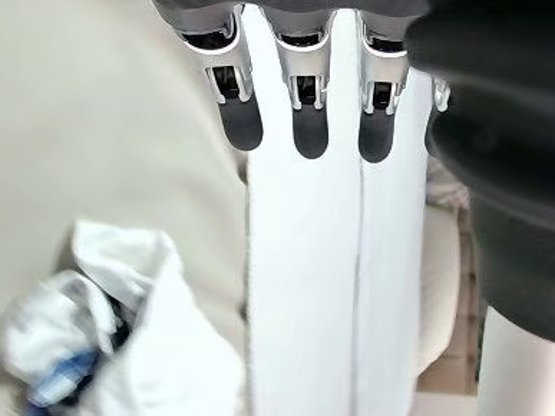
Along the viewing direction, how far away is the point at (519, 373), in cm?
6.2 cm

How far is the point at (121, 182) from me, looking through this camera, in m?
0.370 m

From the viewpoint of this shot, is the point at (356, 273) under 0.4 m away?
no

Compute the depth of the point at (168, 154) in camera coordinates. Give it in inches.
16.2 in

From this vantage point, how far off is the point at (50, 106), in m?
0.323 m

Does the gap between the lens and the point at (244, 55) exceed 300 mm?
no

